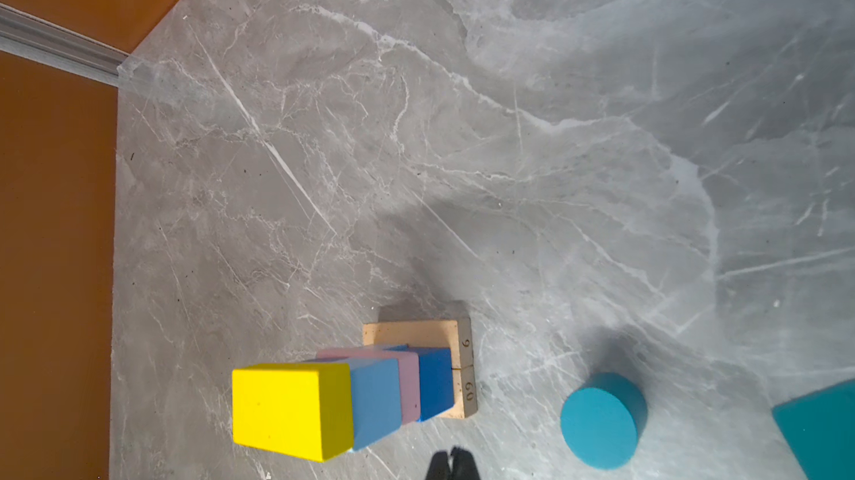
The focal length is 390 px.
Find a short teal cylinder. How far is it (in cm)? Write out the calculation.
Pixel: (604, 414)
Edges: (585, 463), (619, 376)
Size in pixels = sqrt((619 - 585)^2 + (463 - 376)^2) = 93 px
True size ≈ 3.7 cm
Depth = focal length * true size / size in pixels = 390 * 3.7 / 93 = 15.5 cm
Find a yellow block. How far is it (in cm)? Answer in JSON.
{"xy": [290, 400], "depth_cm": 14.8}
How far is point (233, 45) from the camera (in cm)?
40.2
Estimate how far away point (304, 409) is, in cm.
14.2
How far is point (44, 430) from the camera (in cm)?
52.0
